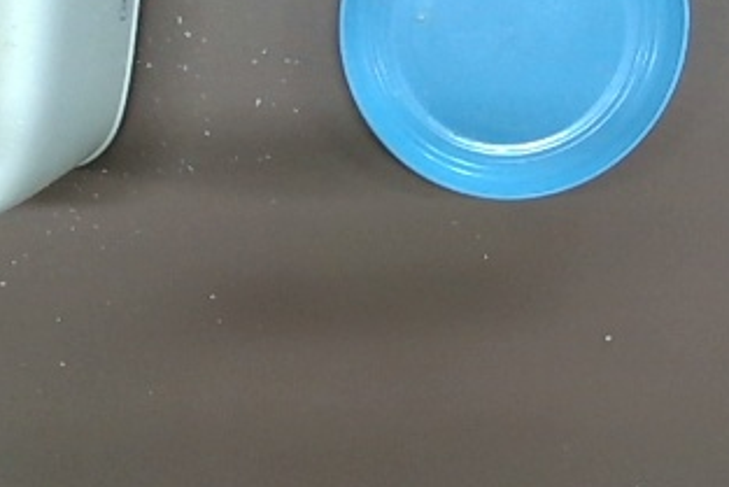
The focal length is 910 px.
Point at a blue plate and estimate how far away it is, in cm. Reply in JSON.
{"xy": [513, 8], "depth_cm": 52.6}
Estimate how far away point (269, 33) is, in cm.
53.3
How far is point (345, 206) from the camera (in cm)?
56.2
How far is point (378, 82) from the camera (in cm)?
53.0
